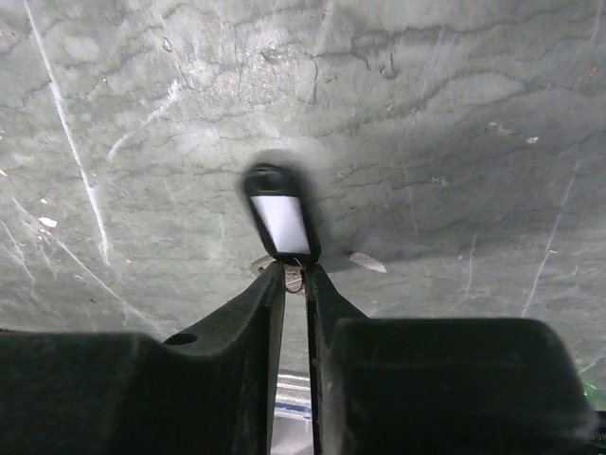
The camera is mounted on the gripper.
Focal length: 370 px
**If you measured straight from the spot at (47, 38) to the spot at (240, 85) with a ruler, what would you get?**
5.3 cm

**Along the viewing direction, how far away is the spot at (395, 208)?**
12.0 cm

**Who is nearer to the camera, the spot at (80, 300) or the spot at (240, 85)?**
the spot at (240, 85)

